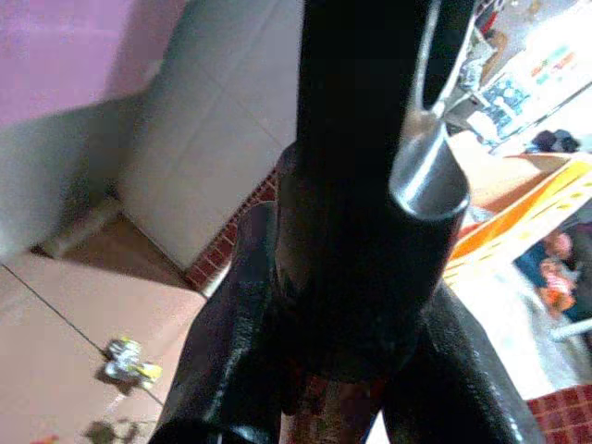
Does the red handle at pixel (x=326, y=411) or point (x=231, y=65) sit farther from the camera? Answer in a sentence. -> Point (x=231, y=65) is further away.
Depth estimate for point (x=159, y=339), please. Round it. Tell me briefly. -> Maybe 84 centimetres.
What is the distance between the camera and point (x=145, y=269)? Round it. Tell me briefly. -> Roughly 92 centimetres from the viewpoint.
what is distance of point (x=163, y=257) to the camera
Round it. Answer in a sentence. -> Point (x=163, y=257) sits about 97 centimetres away.
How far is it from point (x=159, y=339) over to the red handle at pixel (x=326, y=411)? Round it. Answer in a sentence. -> It's about 87 centimetres.
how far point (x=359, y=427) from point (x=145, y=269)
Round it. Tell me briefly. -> approx 93 centimetres
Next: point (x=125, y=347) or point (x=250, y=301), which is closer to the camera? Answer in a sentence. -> Point (x=250, y=301) sits closer.
